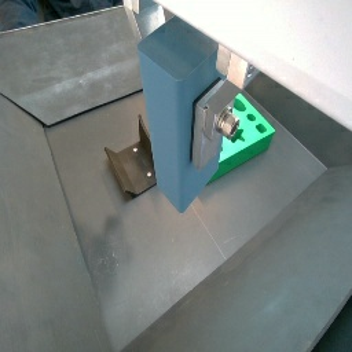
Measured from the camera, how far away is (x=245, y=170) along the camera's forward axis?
1.882ft

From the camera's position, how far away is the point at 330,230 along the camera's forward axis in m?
0.374

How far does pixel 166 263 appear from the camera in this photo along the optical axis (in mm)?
439

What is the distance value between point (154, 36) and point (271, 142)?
60.9 centimetres

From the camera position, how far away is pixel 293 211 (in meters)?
0.486

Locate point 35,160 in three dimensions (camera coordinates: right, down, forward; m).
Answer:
(-0.319, -0.028, 0.495)

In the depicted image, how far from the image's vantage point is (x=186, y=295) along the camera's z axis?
0.407 meters

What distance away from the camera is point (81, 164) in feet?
1.819

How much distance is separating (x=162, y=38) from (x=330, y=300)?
30.7cm

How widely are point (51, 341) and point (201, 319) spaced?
218 millimetres

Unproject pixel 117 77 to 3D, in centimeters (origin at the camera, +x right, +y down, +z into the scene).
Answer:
(-17.5, -23.8, 68.8)

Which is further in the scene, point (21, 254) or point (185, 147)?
point (21, 254)

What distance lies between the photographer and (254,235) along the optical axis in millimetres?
476

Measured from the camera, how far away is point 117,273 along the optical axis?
1.388 ft

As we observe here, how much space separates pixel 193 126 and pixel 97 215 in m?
0.414

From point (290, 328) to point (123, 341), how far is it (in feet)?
0.867

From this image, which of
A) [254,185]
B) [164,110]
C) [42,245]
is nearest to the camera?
[164,110]

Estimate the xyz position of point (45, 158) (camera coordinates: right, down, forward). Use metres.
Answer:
(-0.312, -0.032, 0.528)

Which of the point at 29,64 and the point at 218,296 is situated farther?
the point at 29,64

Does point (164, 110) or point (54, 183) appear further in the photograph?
point (54, 183)

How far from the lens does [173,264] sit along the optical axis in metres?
0.438

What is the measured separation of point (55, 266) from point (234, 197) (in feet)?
1.308

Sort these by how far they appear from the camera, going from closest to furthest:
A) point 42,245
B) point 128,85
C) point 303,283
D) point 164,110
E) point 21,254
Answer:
point 164,110
point 303,283
point 21,254
point 42,245
point 128,85
